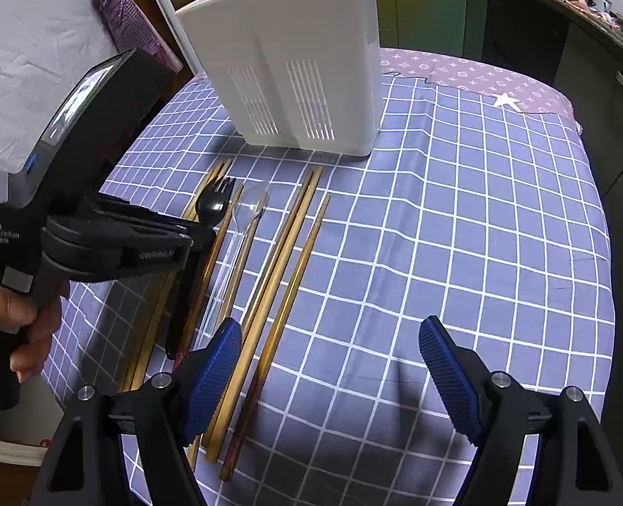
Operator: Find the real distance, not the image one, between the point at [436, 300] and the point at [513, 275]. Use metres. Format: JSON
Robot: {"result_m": 0.063}
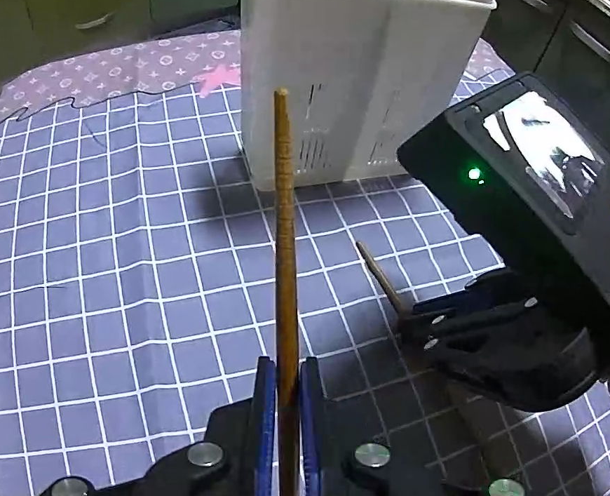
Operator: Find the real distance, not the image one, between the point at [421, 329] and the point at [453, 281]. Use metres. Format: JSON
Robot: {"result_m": 0.080}
